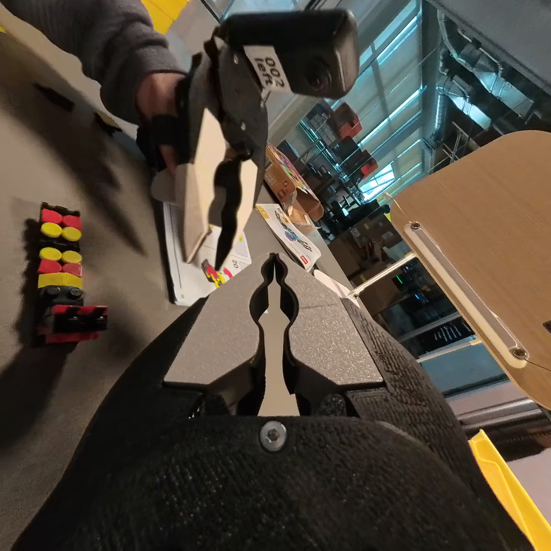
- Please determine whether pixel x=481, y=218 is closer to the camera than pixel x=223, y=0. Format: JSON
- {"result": true}
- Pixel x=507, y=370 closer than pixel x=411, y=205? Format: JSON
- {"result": true}
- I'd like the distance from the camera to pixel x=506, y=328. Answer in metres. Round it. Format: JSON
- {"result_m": 0.26}
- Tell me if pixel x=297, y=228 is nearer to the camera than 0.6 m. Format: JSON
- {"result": true}
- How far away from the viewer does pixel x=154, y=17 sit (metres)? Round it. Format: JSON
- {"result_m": 0.42}
